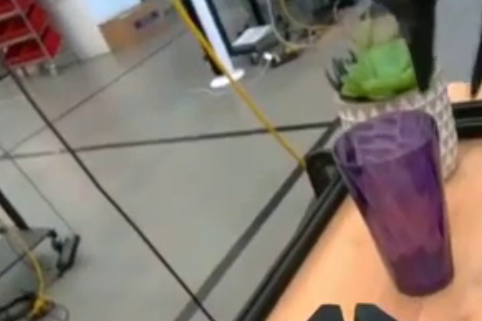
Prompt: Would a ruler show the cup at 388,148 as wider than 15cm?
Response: nope

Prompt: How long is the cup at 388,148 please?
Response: roughly 17.1cm

